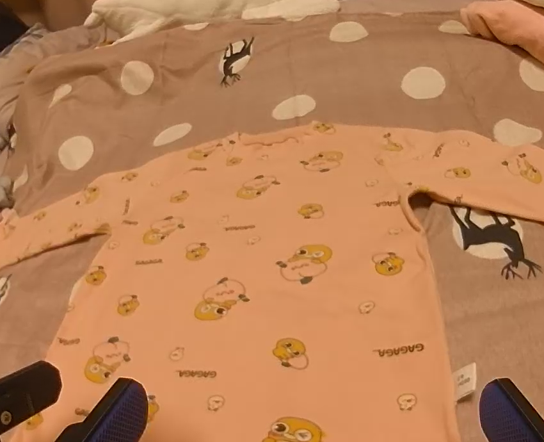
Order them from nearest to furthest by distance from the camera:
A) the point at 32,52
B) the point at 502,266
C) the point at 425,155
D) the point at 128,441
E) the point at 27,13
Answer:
the point at 128,441
the point at 502,266
the point at 425,155
the point at 32,52
the point at 27,13

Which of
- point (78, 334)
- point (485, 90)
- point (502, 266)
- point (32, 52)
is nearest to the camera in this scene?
point (502, 266)

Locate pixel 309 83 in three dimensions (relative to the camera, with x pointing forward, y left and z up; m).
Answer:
(0.598, -0.055, 0.219)

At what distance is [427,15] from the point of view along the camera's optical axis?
64.6 cm

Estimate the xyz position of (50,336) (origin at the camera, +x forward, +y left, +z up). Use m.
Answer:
(0.347, 0.231, -0.110)

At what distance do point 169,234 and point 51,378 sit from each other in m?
0.292

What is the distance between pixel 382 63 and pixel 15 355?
2.078ft

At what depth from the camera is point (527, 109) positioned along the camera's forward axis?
445mm

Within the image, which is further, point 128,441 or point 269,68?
point 269,68

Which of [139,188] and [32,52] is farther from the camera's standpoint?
[32,52]

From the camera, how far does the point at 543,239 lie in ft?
0.945

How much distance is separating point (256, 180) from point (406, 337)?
0.265 m

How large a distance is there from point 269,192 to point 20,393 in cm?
34.2

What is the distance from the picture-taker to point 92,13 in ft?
2.442

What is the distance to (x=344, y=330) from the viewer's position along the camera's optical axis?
0.901ft

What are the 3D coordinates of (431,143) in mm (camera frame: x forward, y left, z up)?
(427, -182, 94)

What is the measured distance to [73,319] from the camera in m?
0.351

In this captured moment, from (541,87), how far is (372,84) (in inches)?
10.43

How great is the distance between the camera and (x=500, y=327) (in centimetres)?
24.1

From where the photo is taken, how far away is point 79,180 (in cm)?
59.6

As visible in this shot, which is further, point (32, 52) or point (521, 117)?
point (32, 52)

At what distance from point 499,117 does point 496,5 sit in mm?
217

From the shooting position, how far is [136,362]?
0.970 feet
